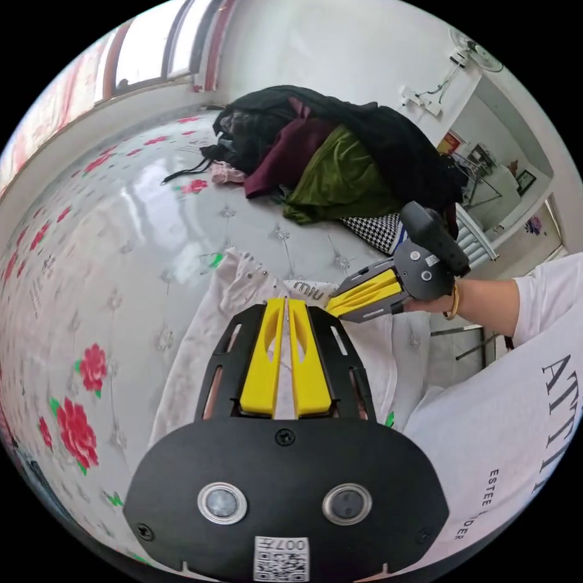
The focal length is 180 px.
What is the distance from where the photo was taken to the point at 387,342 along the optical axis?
314 mm

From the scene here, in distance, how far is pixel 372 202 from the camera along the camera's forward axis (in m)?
0.42

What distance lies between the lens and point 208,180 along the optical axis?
440mm

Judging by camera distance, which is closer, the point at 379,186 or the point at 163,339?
the point at 163,339

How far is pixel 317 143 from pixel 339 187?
0.13 metres

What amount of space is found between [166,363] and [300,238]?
14.17 inches

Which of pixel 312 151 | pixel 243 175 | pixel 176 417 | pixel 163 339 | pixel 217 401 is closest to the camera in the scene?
pixel 217 401

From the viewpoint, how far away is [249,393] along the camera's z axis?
62mm

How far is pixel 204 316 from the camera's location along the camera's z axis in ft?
0.86

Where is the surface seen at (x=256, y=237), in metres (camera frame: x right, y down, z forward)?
(-0.075, -0.117, 0.367)

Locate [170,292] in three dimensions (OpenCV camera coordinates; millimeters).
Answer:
(-215, 0, 270)

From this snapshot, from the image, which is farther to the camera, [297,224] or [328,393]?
[297,224]

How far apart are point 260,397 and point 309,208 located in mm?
432

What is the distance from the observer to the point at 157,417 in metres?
0.17

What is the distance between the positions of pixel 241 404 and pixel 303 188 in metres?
0.44

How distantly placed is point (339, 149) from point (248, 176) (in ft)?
0.87

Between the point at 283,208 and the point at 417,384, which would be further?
the point at 283,208

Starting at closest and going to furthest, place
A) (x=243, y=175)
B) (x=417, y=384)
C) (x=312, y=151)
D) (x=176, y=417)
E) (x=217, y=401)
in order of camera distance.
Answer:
(x=217, y=401)
(x=176, y=417)
(x=417, y=384)
(x=312, y=151)
(x=243, y=175)

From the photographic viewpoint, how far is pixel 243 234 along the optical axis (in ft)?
1.19

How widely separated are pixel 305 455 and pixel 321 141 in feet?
1.73

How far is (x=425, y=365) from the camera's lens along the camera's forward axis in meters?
0.31

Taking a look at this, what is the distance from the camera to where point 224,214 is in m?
0.38

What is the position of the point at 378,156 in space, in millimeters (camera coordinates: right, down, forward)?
(221, -345, 344)
